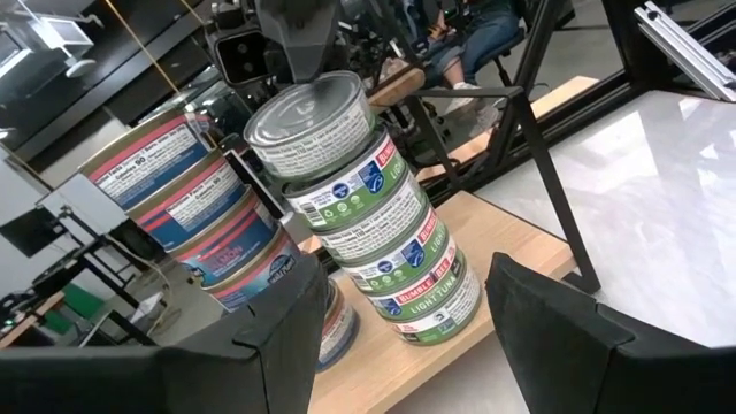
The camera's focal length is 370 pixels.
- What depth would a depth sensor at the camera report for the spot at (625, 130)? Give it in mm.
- 449 millimetres.
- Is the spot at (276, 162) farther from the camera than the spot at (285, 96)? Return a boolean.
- False
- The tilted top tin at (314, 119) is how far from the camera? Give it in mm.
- 222 millimetres.
